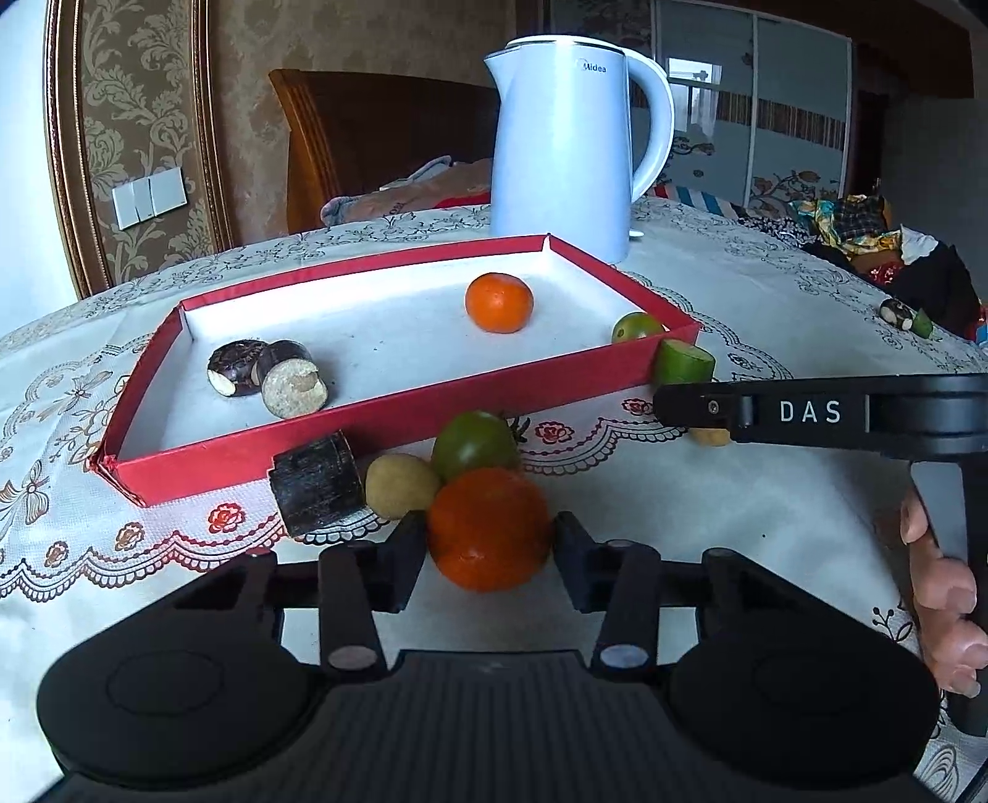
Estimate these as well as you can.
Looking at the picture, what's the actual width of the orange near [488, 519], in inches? About 1.5 in
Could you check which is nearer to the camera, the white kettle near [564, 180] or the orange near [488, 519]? The orange
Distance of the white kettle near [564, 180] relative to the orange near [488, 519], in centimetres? About 36.5 cm
